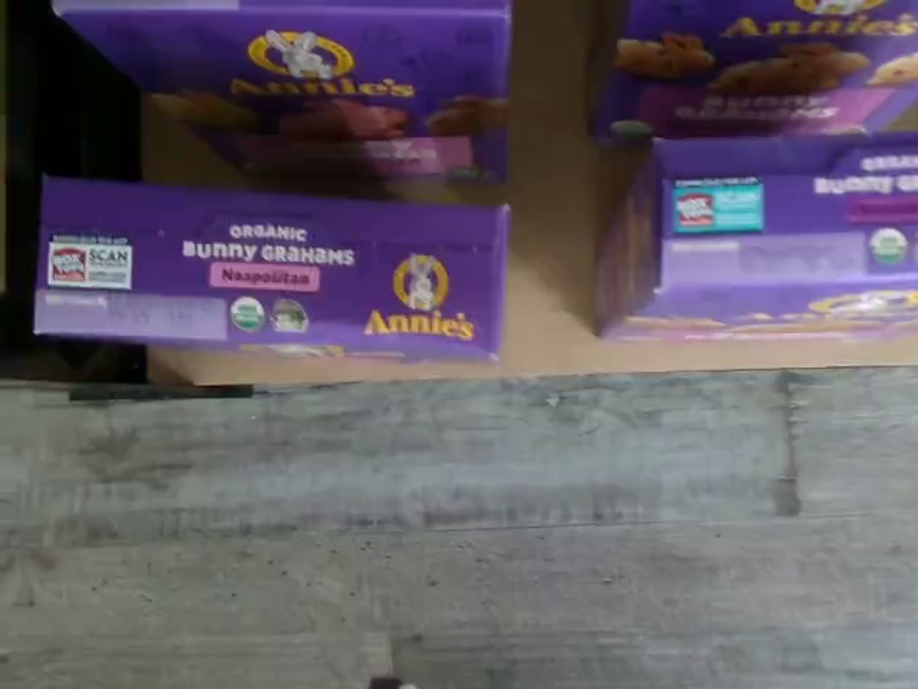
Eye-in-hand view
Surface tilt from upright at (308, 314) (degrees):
80°
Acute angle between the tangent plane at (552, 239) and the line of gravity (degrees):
88°
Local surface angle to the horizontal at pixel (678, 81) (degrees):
88°
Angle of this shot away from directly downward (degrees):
7°
